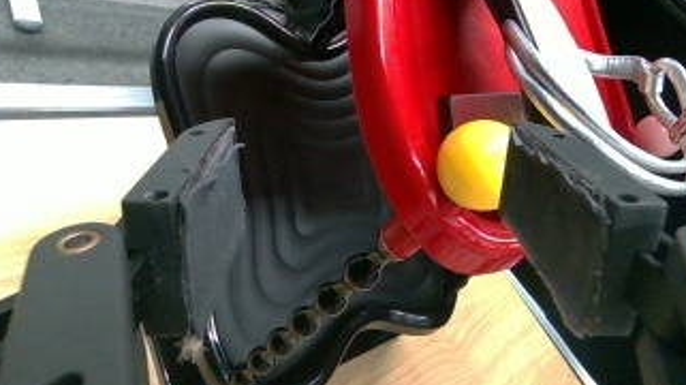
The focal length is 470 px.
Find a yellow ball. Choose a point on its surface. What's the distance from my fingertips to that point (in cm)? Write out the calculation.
Where the fingertips would meet: pixel (364, 140), depth ≈ 10.8 cm
Yellow ball: pixel (475, 146), depth ≈ 15.7 cm
Ahead = object depth - fingertip depth = 15.7 - 10.8 = 4.9 cm
Right of the fingertips ≈ 4.0 cm
Down from the fingertips ≈ 0.0 cm
Distance = √(ahead² + right² + down²) = √(4.9² + 4.0² + 0.0²) = 6.3 cm
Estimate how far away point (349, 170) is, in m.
0.425
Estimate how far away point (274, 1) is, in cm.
213.5
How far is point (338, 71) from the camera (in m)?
0.432
